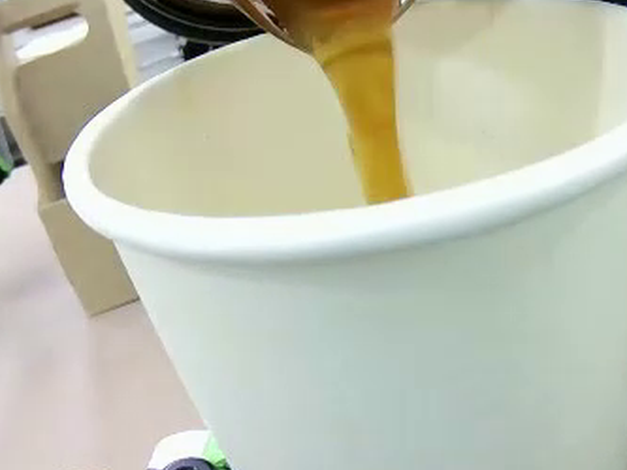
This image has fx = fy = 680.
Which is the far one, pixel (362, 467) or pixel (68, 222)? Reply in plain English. Pixel (68, 222) is more distant.
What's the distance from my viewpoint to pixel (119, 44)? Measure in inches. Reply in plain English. The depth is 19.5 in.
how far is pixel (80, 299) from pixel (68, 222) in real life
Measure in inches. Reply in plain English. Somewhere around 2.4 in.
